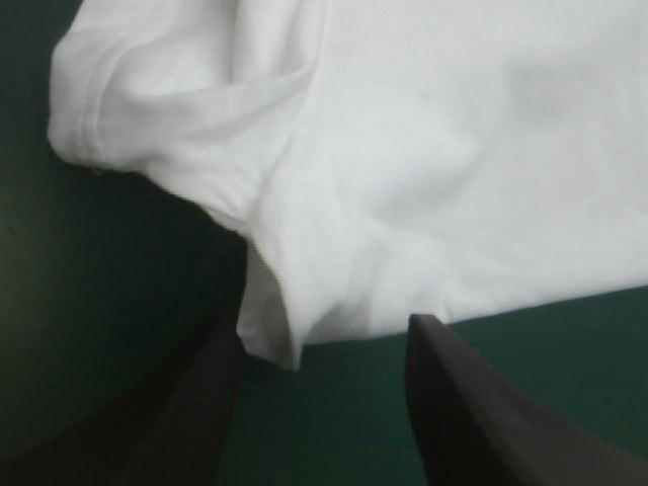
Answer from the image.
For the T-shirt at pixel (457, 153) and the spot at pixel (218, 439), which is farther from the camera?
a. the T-shirt at pixel (457, 153)
b. the spot at pixel (218, 439)
a
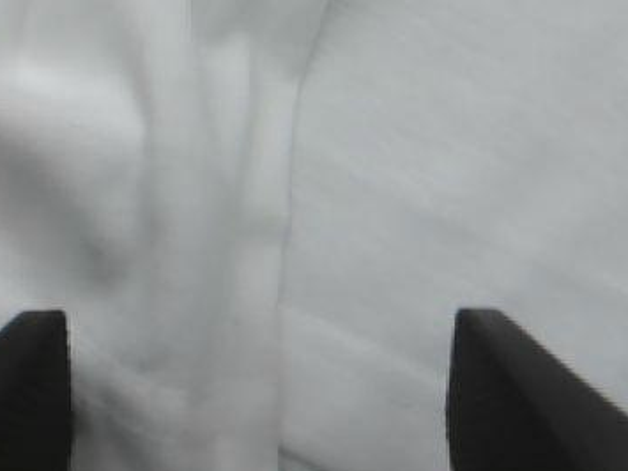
For the T-shirt at pixel (582, 78) and the spot at pixel (128, 294), which is farther from the camera?
a. the T-shirt at pixel (582, 78)
b. the spot at pixel (128, 294)
a
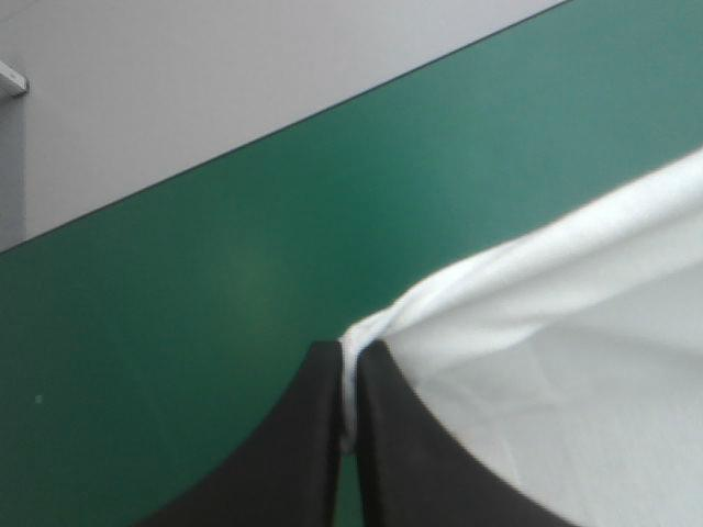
For the spot at pixel (67, 67) and the spot at pixel (640, 322), which is farther from the camera?
a. the spot at pixel (640, 322)
b. the spot at pixel (67, 67)
b
